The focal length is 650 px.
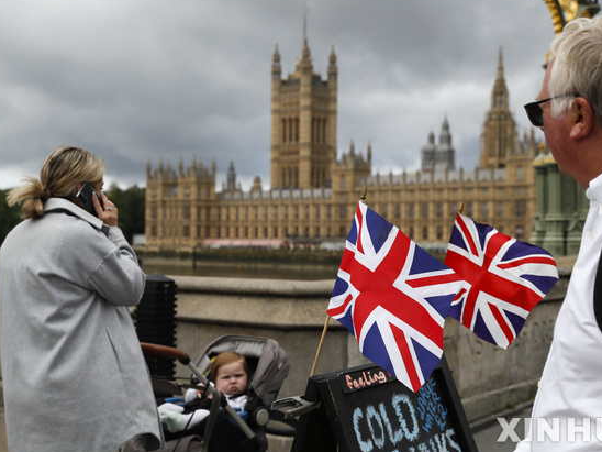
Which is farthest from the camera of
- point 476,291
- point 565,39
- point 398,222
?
point 398,222

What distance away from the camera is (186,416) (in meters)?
2.45

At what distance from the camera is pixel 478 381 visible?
4.33 meters

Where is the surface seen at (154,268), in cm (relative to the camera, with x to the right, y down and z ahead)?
(-1332, 389, 5944)

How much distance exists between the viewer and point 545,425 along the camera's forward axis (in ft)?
3.24

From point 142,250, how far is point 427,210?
29017 mm

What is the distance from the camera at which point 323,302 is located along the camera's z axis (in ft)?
12.0

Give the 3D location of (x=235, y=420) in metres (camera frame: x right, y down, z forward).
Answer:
(-0.24, 0.71, 2.38)

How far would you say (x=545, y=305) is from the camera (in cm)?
488

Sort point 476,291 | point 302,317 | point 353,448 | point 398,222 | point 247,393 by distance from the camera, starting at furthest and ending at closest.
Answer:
1. point 398,222
2. point 302,317
3. point 247,393
4. point 476,291
5. point 353,448

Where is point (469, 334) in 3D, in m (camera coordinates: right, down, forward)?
(1.09, 0.70, 4.20)

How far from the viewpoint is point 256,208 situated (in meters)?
71.3

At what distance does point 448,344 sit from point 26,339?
2.76 m

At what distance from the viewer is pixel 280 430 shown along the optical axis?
8.97 ft

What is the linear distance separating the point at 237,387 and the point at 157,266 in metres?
60.2

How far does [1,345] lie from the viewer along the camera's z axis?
6.34 feet

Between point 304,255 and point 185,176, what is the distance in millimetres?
24525

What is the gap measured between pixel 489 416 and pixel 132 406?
306 centimetres

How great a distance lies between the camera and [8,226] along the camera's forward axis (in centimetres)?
5907

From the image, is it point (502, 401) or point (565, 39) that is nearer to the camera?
point (565, 39)

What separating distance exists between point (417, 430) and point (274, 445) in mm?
1729

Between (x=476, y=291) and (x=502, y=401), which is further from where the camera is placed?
(x=502, y=401)

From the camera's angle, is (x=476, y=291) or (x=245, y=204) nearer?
(x=476, y=291)
